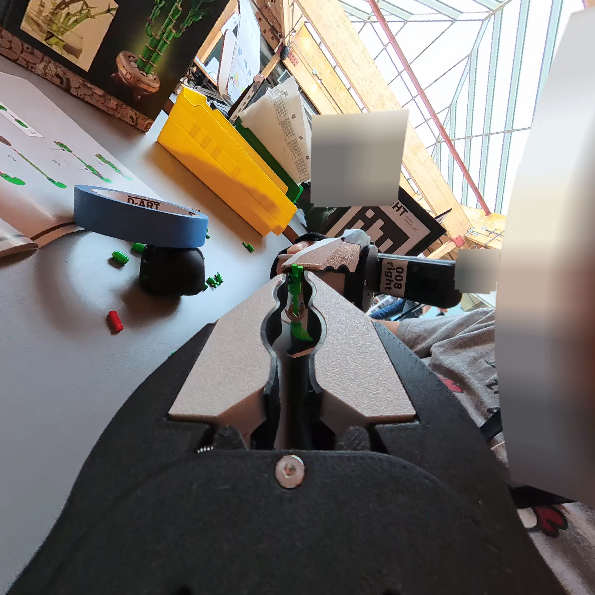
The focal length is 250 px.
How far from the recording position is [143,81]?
14.49 inches

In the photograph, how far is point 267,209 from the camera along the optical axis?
1.767 ft

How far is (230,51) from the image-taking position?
1055 millimetres

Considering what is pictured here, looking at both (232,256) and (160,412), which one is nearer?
(160,412)

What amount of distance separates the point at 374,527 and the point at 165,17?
1.744 ft

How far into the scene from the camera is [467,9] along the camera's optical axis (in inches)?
189.87

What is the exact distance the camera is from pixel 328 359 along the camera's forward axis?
80 millimetres

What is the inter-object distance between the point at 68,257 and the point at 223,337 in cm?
16.6

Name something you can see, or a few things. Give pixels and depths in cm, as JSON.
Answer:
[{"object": "blue tape roll", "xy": [138, 214], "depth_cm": 17.2}, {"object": "booklet", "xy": [48, 167], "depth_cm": 21.4}]

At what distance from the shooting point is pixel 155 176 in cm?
36.1

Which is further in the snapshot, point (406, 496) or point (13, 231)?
point (13, 231)

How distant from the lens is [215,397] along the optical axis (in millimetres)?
69

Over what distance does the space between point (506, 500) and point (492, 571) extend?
0.60 inches

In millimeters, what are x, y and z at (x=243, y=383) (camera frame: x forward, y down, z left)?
(73, 25, 16)

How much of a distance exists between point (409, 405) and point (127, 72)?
1.691 feet

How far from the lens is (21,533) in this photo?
0.091 m

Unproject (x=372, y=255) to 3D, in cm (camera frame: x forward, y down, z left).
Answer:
(25.0, -4.2, -7.5)
